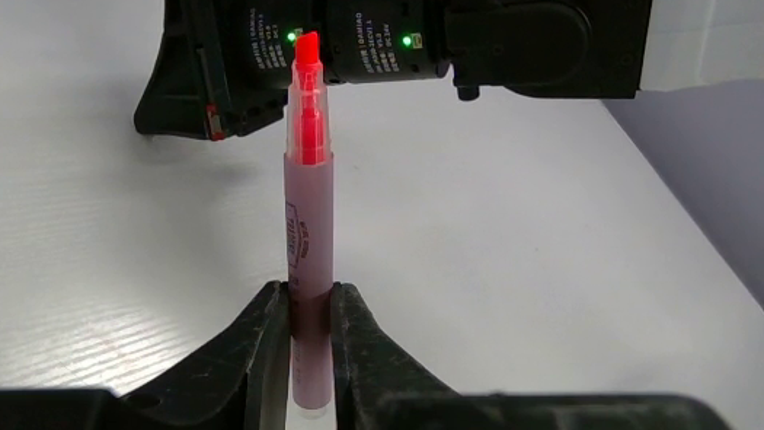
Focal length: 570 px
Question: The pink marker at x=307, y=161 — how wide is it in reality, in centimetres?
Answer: About 1.0 cm.

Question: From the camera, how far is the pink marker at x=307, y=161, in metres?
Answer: About 0.122 m.

